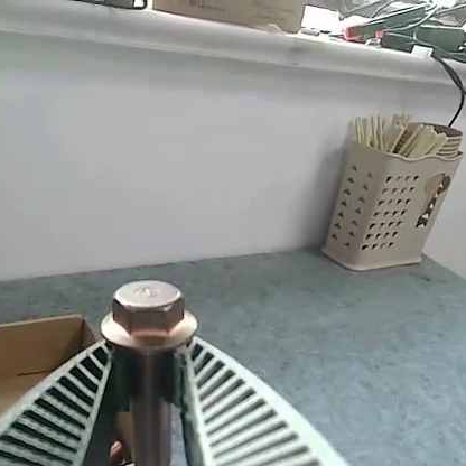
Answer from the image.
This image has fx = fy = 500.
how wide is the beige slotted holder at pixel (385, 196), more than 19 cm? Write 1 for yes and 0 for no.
0

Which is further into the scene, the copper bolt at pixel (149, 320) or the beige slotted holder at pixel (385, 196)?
The beige slotted holder.

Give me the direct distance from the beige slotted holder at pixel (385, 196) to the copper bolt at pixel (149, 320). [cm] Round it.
57 cm.

